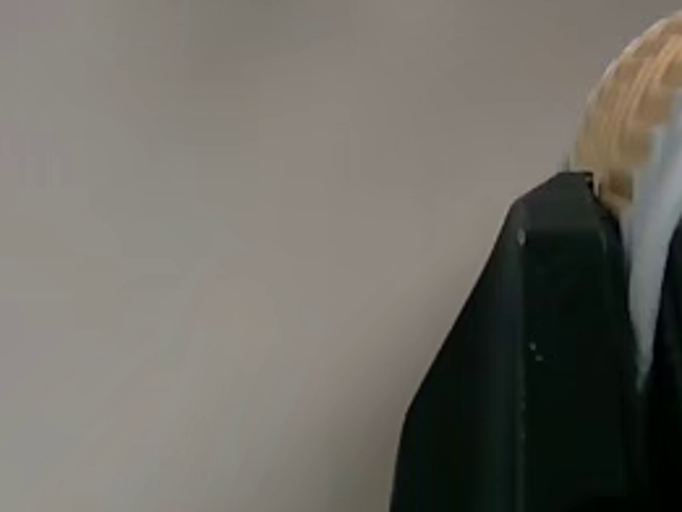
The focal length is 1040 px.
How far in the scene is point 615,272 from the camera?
0.226 ft

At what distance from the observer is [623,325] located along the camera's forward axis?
65 mm

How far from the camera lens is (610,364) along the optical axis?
6.3 cm

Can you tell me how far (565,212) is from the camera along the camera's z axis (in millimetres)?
74

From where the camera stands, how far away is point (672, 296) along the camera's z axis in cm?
6.8

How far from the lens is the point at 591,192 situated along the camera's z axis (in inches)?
3.11

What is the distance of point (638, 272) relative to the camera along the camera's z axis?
0.228 ft
